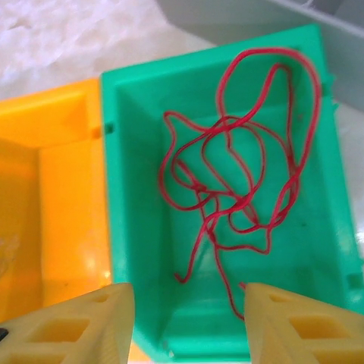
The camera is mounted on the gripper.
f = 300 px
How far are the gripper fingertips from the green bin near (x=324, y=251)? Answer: Around 9.8 centimeters.
